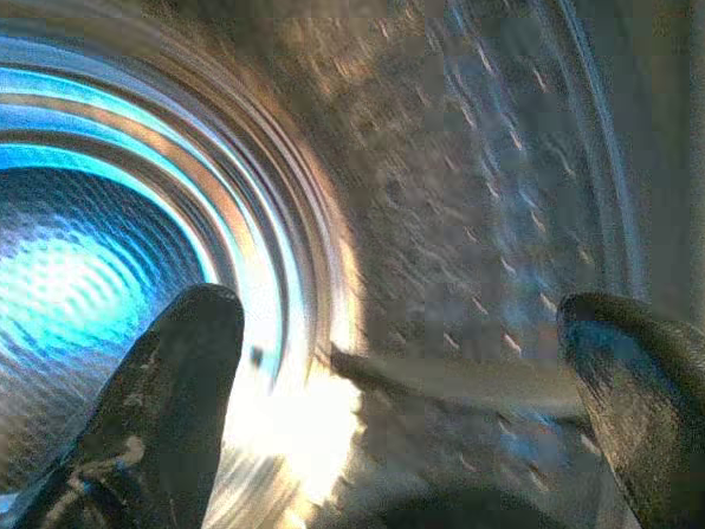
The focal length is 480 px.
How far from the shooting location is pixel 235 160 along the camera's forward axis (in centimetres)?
48.0

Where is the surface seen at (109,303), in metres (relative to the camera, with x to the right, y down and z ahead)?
(-0.239, 0.039, 0.473)

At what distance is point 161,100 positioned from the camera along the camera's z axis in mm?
445

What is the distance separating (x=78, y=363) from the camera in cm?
45.1

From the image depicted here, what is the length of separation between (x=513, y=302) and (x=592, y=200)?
10.3cm

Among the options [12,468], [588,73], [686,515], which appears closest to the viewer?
[686,515]

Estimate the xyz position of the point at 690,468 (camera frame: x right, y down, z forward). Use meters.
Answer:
(0.044, 0.026, 0.062)

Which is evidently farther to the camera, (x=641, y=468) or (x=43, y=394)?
(x=43, y=394)

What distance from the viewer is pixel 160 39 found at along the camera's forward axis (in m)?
0.423

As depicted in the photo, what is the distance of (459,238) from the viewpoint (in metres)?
0.426

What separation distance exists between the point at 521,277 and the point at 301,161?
0.251 m

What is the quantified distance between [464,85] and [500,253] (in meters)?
0.136

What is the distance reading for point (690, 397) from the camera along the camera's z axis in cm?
6.1

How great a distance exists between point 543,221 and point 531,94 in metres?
0.091

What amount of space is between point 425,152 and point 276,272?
19.8 centimetres

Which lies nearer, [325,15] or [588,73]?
[588,73]

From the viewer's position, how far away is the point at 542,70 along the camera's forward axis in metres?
0.313

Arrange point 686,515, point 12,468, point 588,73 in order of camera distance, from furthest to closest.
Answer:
point 12,468 → point 588,73 → point 686,515

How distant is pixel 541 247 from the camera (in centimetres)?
35.6

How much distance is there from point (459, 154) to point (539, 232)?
9.7 centimetres

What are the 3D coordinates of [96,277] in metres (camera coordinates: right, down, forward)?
(-0.257, 0.013, 0.481)

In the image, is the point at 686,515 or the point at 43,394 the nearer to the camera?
the point at 686,515

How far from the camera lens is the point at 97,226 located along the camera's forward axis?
479 millimetres
